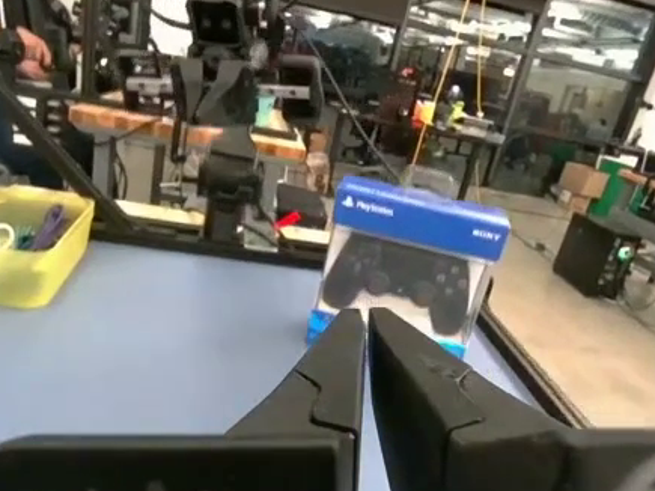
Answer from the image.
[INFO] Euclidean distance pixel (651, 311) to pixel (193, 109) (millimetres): 3516
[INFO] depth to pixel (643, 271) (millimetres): 3458
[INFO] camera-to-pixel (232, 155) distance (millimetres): 665
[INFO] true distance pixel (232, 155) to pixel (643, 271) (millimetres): 3694
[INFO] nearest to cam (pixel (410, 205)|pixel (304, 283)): pixel (410, 205)
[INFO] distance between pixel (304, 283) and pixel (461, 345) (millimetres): 247
